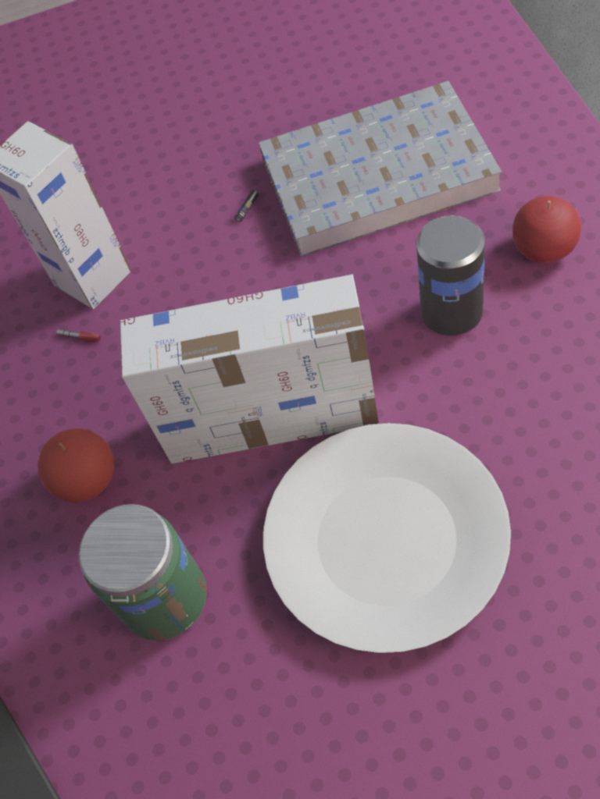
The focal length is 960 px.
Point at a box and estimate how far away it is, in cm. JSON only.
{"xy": [251, 369], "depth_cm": 86.5}
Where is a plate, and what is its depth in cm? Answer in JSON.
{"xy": [387, 537], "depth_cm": 90.8}
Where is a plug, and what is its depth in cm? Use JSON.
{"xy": [80, 335], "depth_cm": 108.5}
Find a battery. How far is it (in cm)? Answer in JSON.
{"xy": [246, 206], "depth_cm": 114.9}
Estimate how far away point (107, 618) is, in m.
0.912
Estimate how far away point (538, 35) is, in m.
2.465
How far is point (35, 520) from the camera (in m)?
0.979
